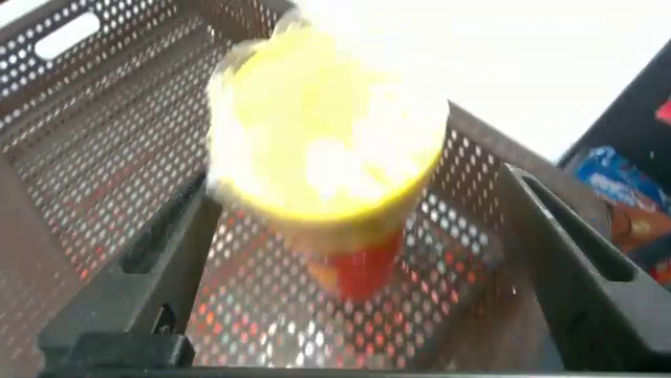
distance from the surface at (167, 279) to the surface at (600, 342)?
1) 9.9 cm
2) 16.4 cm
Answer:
1
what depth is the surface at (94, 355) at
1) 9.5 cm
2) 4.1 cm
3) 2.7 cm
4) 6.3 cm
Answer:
4
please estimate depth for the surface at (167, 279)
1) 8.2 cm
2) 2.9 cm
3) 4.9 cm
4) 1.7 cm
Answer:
1
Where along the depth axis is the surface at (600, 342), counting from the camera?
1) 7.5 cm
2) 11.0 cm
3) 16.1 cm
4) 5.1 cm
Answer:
1
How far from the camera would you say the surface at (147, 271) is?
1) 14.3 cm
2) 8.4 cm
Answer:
2
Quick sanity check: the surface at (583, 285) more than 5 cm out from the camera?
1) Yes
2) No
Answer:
1
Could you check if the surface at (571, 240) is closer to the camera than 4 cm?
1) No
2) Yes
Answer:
1
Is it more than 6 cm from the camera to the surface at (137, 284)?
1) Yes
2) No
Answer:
1
